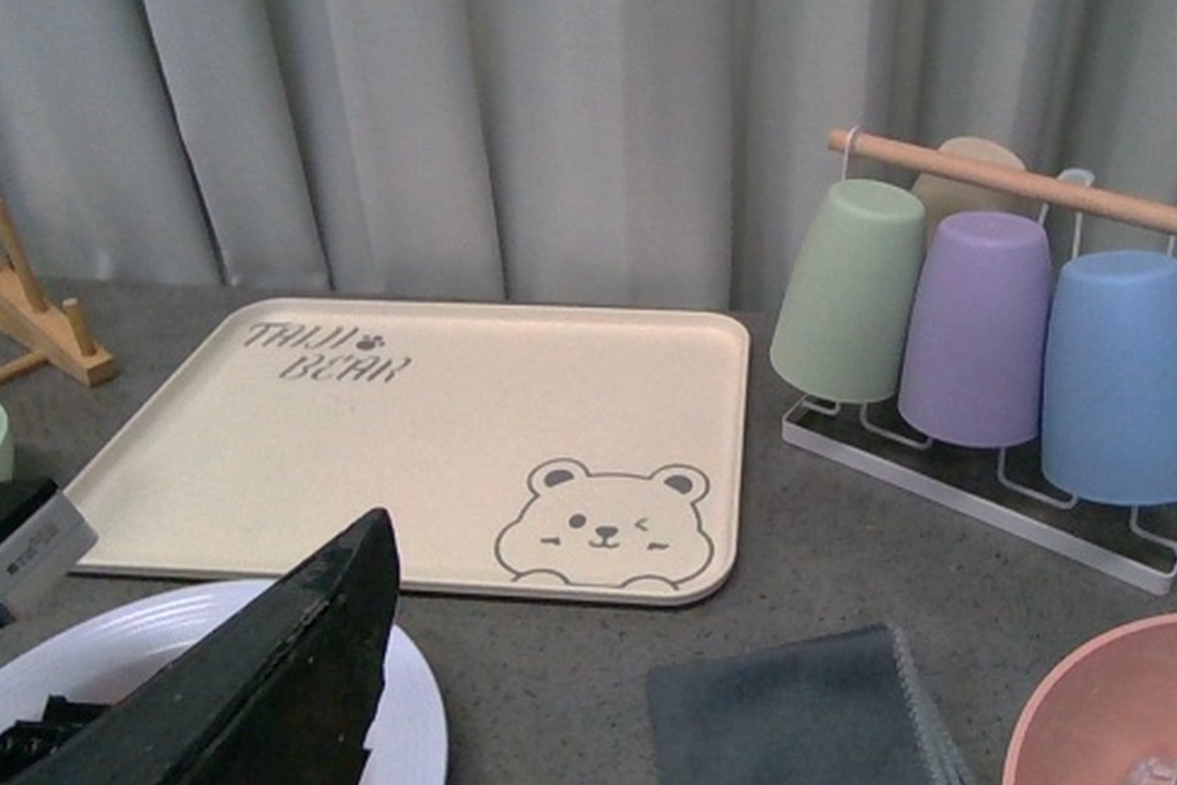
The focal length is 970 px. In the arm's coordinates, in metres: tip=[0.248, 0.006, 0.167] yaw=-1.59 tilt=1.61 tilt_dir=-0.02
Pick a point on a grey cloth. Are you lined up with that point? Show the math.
Grey cloth: pixel (805, 752)
Going straight down, the gripper lands: below the picture
Gap right in the picture ≈ 0.029 m
Gap up in the picture ≈ 0.192 m
Picture right, in the arm's axes = (cos(yaw), sin(yaw)) = (cos(-1.59), sin(-1.59)) = (-0.019, -1.000)
Picture up, in the arm's axes = (-sin(yaw), cos(yaw)) = (1.000, -0.019)
Move = gap right · picture right + gap up · picture up = 0.029 · (-0.019, -1.000) + 0.192 · (1.000, -0.019) = (0.191, -0.033) m
Goal = tip + move = (0.248, 0.006) + (0.191, -0.033) = (0.439, -0.027) m
Length of the move = √(0.191² + (-0.033)²) = 0.194 m
Lined up (within 0.02 m)? 0.194 ≥ 0.02, so no
